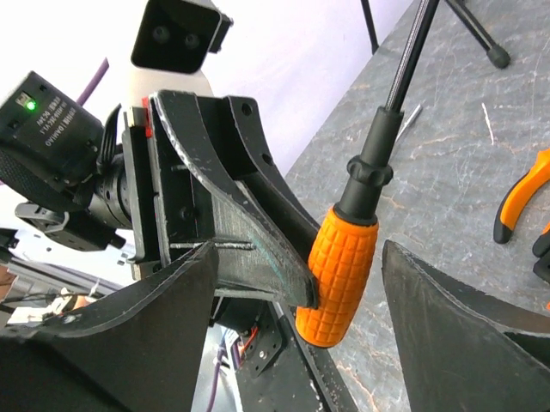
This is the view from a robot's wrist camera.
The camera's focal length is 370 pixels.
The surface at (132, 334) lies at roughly 8cm from the camera.
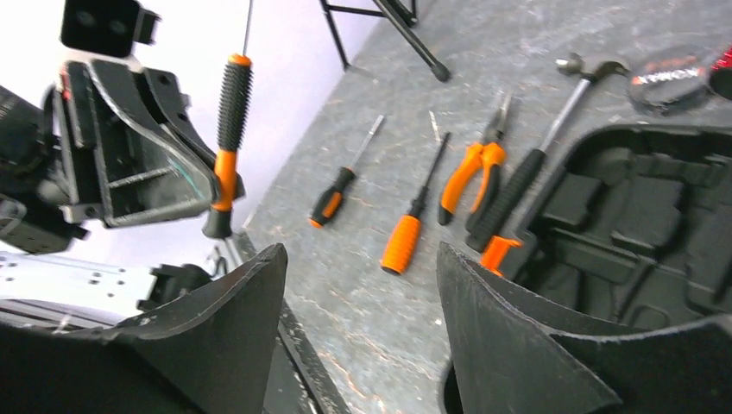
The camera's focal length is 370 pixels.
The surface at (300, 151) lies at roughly 75cm from the camera.
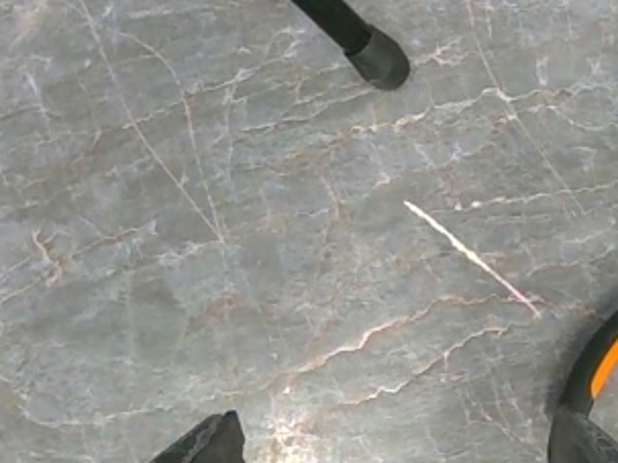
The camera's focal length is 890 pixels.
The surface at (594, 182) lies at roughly 34cm from the camera.
